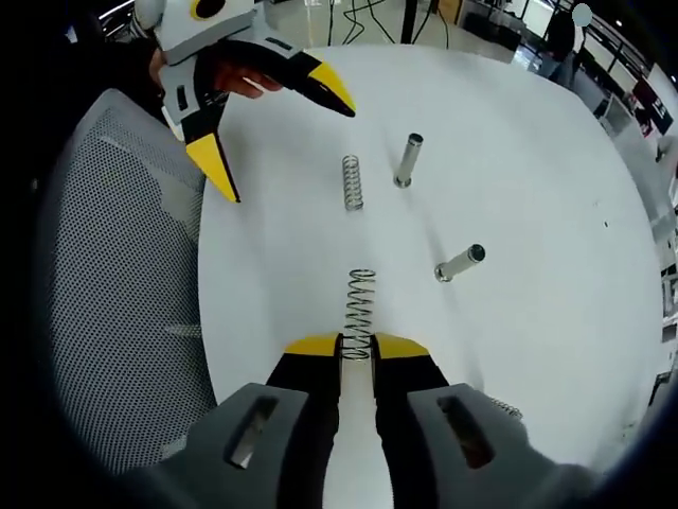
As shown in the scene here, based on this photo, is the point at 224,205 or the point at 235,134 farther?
the point at 235,134

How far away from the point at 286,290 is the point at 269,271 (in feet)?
0.072

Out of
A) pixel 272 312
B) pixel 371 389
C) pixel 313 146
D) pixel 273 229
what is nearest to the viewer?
pixel 371 389

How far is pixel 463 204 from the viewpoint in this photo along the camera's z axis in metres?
0.208

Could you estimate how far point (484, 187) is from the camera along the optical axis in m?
0.218

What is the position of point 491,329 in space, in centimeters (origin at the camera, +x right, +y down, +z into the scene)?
(12.7, 7.5, 16.0)

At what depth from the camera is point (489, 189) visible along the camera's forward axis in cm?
21.7

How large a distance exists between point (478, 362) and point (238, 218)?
255mm

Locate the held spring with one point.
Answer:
(360, 302)

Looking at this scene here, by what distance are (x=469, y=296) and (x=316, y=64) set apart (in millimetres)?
232

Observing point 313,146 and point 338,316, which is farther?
point 313,146

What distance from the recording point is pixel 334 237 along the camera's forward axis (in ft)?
0.631

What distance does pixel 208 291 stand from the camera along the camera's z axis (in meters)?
0.173

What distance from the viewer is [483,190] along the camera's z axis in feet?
0.710

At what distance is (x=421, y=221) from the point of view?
0.199 m

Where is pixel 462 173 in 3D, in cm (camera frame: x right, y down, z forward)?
(13.1, -8.2, 22.4)

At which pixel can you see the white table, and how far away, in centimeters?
(509, 139), 26.0 centimeters

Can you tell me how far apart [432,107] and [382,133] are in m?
0.113

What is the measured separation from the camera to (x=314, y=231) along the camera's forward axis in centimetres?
19.4
